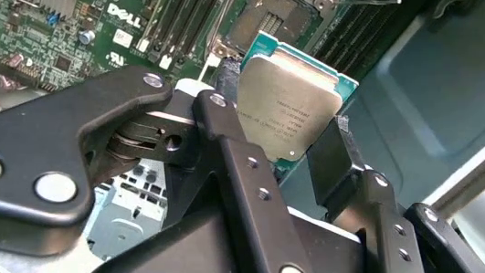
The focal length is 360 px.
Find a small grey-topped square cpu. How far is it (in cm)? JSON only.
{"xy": [291, 98], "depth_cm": 14.4}
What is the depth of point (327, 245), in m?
0.09
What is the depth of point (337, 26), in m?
0.28
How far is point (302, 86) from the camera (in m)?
0.14
